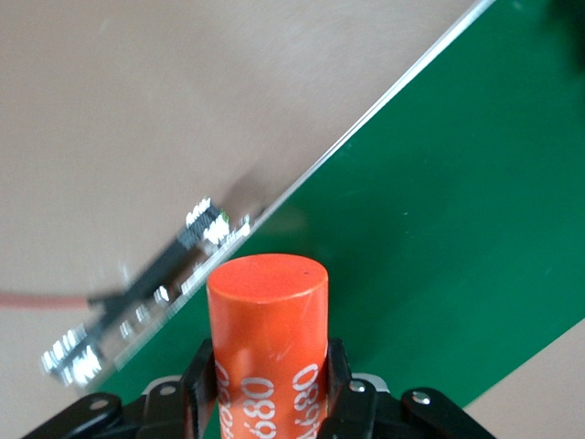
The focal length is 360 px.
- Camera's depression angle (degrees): 76 deg
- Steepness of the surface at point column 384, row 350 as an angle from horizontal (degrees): 1 deg
